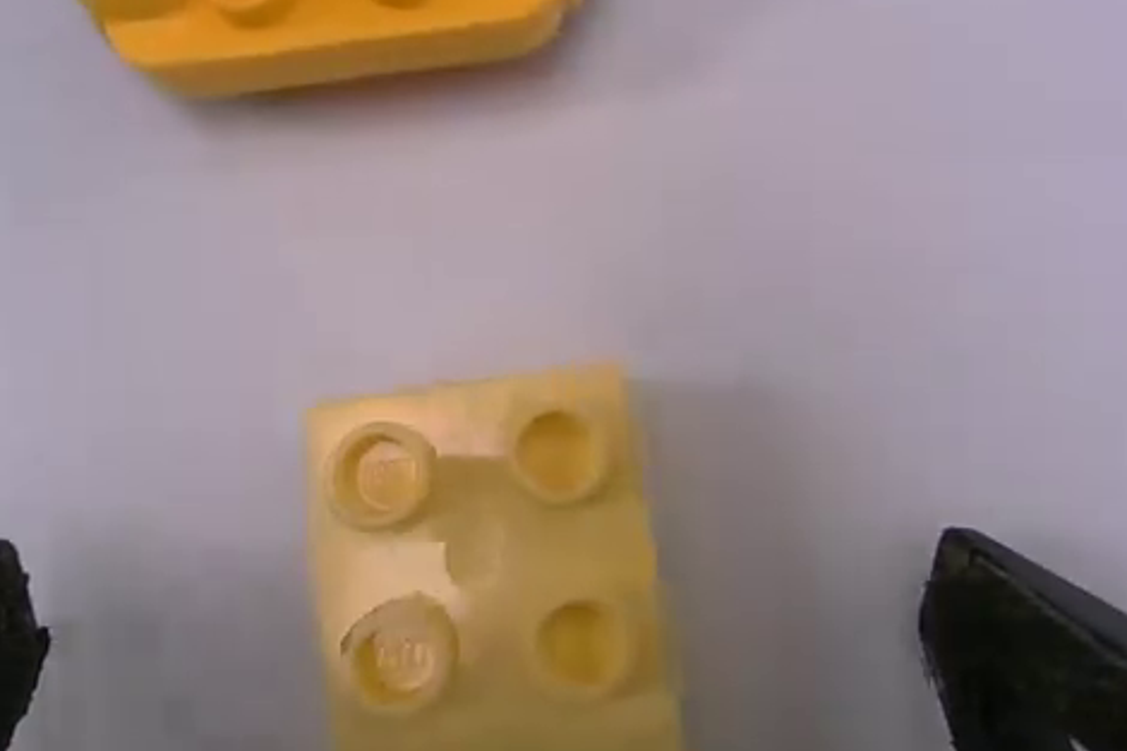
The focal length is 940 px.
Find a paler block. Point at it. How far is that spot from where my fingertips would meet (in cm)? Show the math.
Where the fingertips would meet: at (479, 591), depth ≈ 9.5 cm
Paler block: at (483, 553), depth ≈ 8.5 cm
Forward = object depth - fingertip depth = 8.5 - 9.5 = -1.0 cm
Right of the fingertips ≈ 0.0 cm
Down from the fingertips ≈ -0.7 cm
Straight-line distance = sqrt(forward^2 + right^2 + down^2) = sqrt((-1.0)^2 + 0.0^2 + (-0.7)^2) = 1.2 cm
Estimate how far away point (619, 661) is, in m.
0.081
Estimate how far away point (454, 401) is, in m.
0.089
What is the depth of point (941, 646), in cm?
9.1
